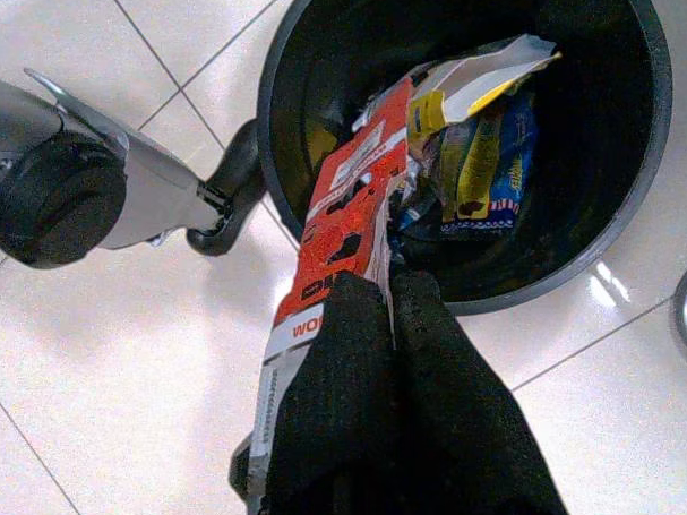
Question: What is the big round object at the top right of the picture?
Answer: It is a black bin with an open top.

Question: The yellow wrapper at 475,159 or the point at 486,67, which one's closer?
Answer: point at 486,67

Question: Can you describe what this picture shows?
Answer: A black gripper holds a flattened piece of red and white packaging over a round black bin with some wrappers inside, on a pale tiled floor.

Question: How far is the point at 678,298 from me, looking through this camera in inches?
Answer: 19.6

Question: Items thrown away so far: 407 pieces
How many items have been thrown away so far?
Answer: 407 pieces have been thrown away so far.

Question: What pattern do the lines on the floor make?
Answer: They are thin dark lines that cross to form a grid of tiles.

